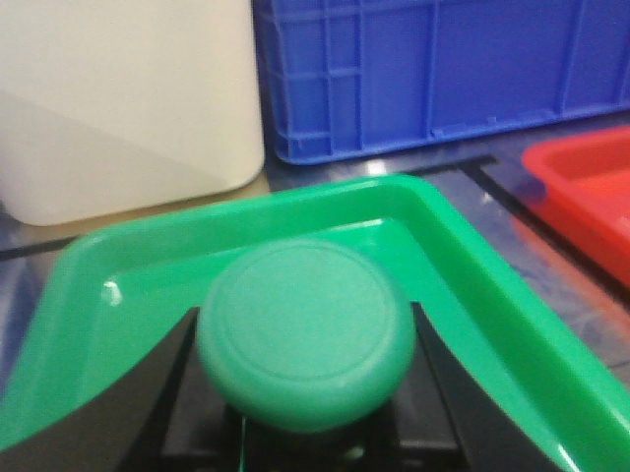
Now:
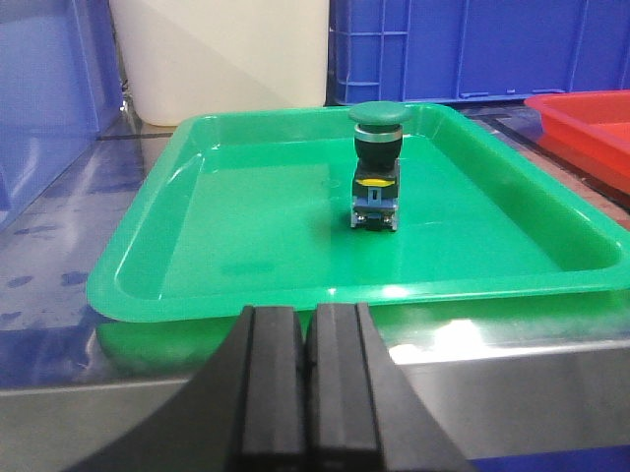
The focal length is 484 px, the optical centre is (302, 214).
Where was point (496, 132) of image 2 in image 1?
[486, 197]
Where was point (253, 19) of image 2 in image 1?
[145, 81]
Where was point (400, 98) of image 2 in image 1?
[358, 146]
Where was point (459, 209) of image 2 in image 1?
hidden
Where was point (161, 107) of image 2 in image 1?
[40, 207]
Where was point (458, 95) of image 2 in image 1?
[429, 134]
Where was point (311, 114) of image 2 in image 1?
[239, 213]
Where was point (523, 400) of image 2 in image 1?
out of view
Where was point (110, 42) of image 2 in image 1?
out of view
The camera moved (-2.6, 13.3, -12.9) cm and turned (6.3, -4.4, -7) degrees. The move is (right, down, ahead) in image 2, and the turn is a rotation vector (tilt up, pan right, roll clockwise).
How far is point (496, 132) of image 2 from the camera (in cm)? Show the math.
In image 1: (486, 197)
Lens distortion: small
With the camera's turn undone = (486, 197) rotated by (-6.3, 4.4, 7) degrees = (528, 276)
Shift in y = 276 − 132 = 144 px
Pixels from centre = 276 − 214 = 62 px
Depth = (focal length × move down − pixels from centre × move ahead) ÷ shift = (484 × 13.3 − 62 × (-12.9)) ÷ 144 = (6437.2 − (-799.8)) ÷ 144 = 7237 ÷ 144 = 50.3 cm
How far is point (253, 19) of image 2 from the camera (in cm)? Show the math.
In image 1: (145, 81)
Lens distortion: small
With the camera's turn undone = (145, 81) rotated by (-6.3, 4.4, 7) degrees = (202, 124)
Shift in y = 124 − 19 = 105 px
Pixels from centre = 124 − 214 = -90 px
Depth = (focal length × move down − pixels from centre × move ahead) ÷ shift = (484 × 13.3 − (-90) × (-12.9)) ÷ 105 = (6437.2 − 1161) ÷ 105 = 5276.2 ÷ 105 = 50.2 cm
